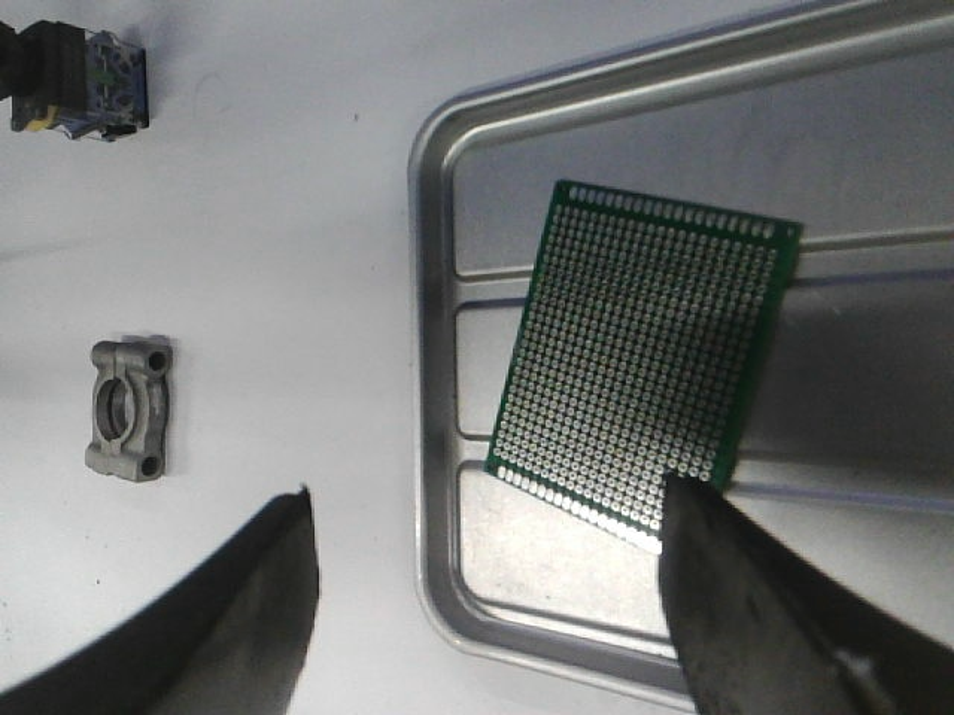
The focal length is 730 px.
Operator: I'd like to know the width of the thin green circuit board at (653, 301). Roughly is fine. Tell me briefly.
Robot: About 6 centimetres across.
